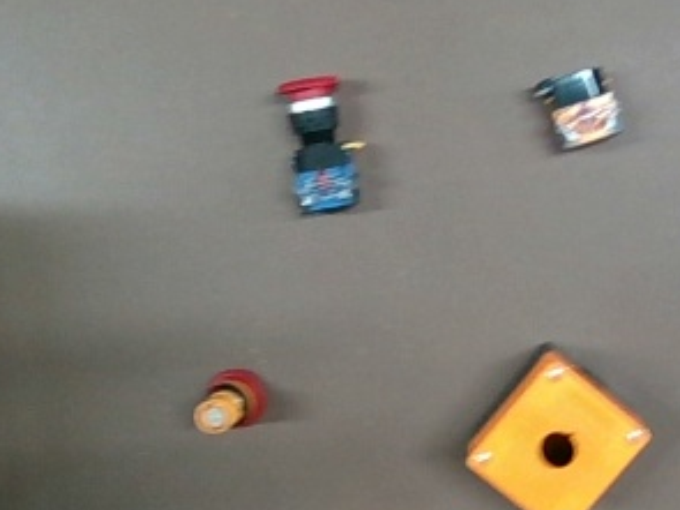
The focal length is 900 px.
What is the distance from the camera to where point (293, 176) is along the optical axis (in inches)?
22.24

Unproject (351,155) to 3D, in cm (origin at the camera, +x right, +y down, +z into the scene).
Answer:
(0.9, -6.0, 55.6)

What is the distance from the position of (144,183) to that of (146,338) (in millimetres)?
98

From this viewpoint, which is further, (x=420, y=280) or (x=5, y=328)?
(x=5, y=328)

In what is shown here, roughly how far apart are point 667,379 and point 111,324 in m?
0.355

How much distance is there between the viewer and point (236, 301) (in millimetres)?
579

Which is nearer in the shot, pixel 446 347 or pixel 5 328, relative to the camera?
pixel 446 347

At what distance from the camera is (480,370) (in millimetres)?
557

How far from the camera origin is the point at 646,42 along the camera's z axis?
0.522m

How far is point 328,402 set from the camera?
0.575 meters

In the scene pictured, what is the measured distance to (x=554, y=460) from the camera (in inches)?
19.68

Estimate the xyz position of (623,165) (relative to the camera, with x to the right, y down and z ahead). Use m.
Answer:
(0.173, -0.055, 0.530)

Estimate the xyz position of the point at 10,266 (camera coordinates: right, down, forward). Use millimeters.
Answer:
(-208, 8, 602)

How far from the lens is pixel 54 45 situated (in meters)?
0.583

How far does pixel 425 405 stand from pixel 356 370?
0.161ft

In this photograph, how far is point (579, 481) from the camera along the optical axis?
491 mm

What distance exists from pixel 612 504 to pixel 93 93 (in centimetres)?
41.6

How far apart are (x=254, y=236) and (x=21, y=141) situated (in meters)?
0.157

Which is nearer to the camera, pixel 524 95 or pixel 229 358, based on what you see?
pixel 524 95

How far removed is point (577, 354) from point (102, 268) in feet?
1.003

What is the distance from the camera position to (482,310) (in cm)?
55.3
